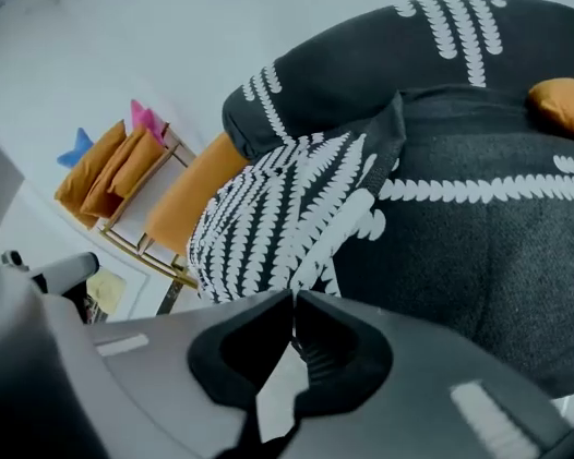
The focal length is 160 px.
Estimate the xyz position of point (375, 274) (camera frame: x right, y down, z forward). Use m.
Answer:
(0.106, 0.056, 0.183)

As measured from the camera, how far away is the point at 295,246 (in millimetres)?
237

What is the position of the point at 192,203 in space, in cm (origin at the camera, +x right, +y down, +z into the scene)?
(-36.5, -9.5, 58.8)

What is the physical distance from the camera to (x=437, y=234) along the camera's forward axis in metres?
0.15

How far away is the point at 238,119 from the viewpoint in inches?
24.43

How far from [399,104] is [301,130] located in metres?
0.34

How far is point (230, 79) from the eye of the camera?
1.739ft

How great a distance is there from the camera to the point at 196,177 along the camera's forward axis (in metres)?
0.59

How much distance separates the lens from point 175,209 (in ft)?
1.77

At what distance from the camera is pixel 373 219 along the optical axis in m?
0.21

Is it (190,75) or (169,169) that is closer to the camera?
(190,75)

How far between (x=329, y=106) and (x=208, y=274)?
588mm

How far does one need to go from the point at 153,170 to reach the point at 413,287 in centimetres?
110.3

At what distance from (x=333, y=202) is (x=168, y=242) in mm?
601

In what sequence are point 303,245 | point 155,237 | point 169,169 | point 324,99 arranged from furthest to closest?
1. point 169,169
2. point 155,237
3. point 324,99
4. point 303,245

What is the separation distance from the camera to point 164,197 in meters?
0.55

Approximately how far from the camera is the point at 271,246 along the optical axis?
307 millimetres

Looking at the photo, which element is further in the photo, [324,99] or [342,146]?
[324,99]

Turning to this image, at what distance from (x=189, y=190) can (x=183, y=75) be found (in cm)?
65.5

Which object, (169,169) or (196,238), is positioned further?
(169,169)

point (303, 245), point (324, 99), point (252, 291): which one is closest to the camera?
point (303, 245)

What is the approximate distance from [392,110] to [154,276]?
1.56 m

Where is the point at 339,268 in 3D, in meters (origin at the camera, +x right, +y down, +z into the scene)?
(0.069, 0.053, 0.211)
